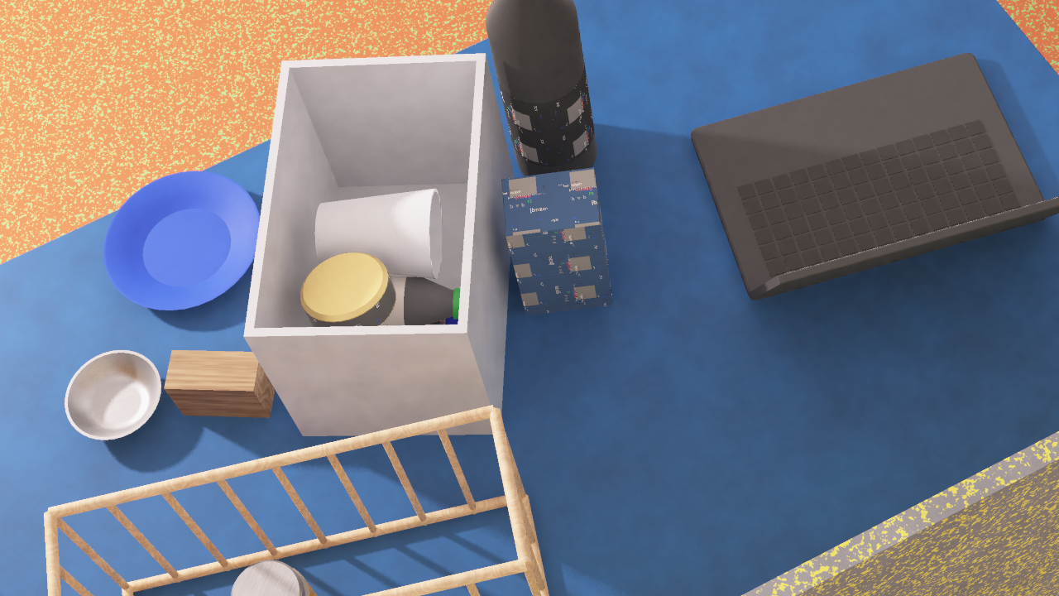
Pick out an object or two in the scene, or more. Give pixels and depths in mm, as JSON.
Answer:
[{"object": "bowl", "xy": [112, 395], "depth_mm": 1692}, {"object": "can", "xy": [348, 292], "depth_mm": 1516}]

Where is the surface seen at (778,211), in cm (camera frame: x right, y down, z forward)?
(25.6, -8.9, 169.2)

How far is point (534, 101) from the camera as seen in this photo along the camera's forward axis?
1.616 metres

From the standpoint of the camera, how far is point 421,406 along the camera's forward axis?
5.157 feet

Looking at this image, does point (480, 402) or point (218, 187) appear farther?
point (218, 187)

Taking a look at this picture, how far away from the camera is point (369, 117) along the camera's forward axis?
1.664 metres

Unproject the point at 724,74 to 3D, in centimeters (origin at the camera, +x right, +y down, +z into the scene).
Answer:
(21.3, -24.4, 179.7)

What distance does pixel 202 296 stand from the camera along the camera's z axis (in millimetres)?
1721

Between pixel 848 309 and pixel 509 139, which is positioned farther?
pixel 509 139

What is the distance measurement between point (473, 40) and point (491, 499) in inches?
60.58

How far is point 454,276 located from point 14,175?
1.511 m

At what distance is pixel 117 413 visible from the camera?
5.517ft

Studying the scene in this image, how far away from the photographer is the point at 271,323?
1.516 metres

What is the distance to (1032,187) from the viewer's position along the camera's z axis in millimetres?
1671

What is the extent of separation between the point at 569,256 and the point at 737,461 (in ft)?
0.835

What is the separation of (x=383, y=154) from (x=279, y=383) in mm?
304

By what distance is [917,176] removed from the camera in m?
1.692

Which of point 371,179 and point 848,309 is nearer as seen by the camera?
point 848,309
